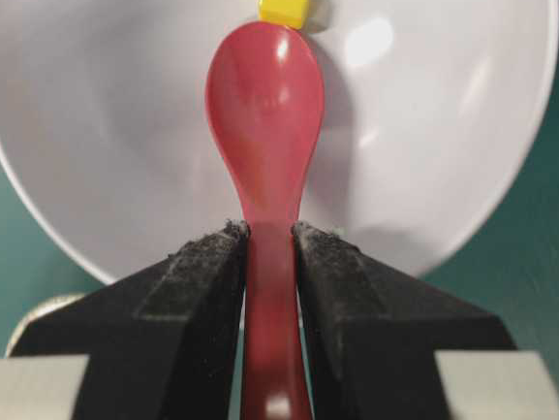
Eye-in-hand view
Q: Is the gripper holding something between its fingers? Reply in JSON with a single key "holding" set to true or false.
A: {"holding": true}
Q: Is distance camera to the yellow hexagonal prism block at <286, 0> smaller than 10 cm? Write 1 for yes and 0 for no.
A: 0
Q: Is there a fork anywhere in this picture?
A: No, no fork is visible.
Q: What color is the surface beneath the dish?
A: Dark green or teal
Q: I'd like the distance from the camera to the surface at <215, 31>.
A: 21 cm
